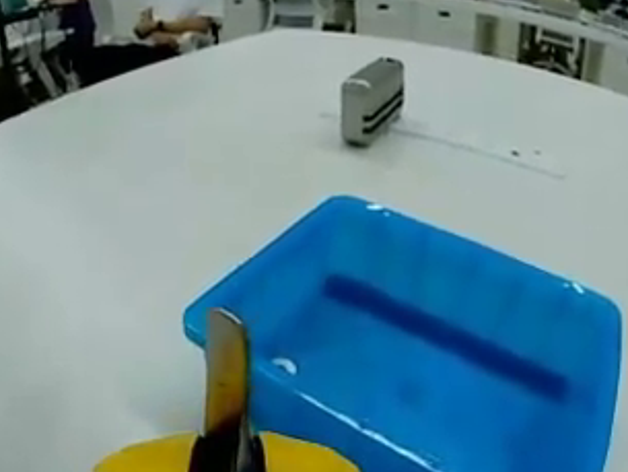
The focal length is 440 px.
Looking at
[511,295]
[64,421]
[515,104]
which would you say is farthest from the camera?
[515,104]

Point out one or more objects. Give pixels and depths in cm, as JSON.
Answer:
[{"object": "tweezers", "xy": [221, 386], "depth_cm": 8.2}]

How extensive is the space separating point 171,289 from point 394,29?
8.640ft

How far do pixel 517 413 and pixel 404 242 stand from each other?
10.6cm

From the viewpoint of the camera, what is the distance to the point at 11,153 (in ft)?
1.410

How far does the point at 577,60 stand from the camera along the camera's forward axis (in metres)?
3.877

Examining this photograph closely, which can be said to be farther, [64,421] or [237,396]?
[64,421]

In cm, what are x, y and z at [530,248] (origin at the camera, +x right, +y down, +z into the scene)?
(16.2, 1.0, 29.5)

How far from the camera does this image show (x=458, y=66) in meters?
0.754

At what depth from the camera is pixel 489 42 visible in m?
2.629

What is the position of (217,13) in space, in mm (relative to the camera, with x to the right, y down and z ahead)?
(-488, -1227, 2129)

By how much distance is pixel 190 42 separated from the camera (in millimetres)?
1980

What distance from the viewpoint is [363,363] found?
210 mm

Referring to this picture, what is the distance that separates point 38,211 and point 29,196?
3.6 centimetres

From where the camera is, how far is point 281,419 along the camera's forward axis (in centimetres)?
15.9

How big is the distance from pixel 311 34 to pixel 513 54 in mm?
3863

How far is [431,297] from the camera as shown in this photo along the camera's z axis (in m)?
0.226

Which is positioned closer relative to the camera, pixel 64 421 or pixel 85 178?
pixel 64 421
